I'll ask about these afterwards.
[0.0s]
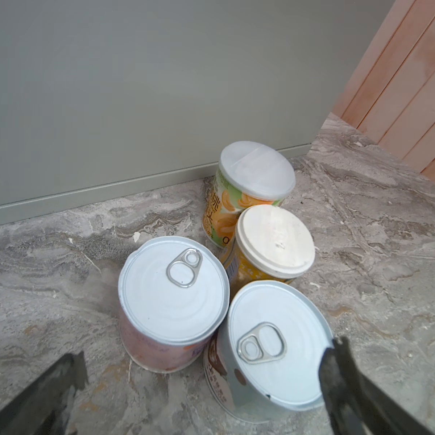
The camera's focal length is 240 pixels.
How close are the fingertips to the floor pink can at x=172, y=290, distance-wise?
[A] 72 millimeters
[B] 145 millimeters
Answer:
A
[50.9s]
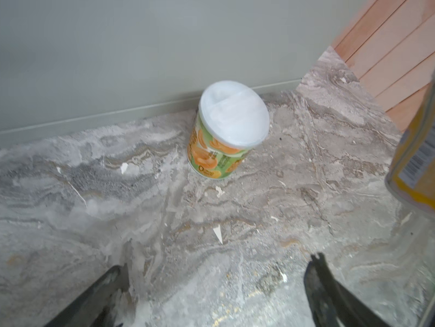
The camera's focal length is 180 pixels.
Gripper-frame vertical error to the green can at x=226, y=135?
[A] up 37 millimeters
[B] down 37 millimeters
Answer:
A
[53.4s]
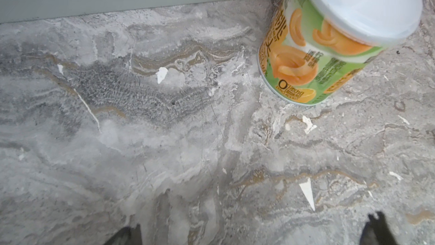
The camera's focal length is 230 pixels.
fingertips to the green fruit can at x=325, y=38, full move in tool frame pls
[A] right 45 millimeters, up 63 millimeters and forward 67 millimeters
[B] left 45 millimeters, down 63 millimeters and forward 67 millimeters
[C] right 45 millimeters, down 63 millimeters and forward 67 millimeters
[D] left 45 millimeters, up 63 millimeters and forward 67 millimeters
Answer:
A
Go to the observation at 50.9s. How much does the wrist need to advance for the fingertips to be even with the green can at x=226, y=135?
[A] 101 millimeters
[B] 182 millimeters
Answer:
A
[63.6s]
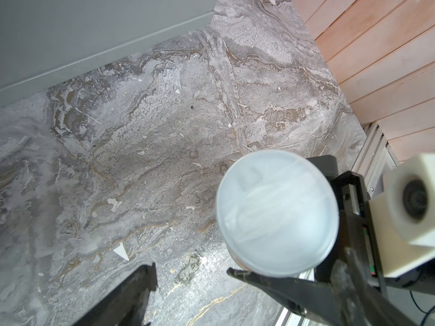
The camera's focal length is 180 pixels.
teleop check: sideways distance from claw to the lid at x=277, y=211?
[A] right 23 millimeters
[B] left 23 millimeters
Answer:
A
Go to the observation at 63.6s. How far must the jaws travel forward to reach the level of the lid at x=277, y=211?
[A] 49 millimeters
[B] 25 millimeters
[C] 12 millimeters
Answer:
B
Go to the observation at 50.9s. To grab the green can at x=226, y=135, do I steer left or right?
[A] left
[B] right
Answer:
B
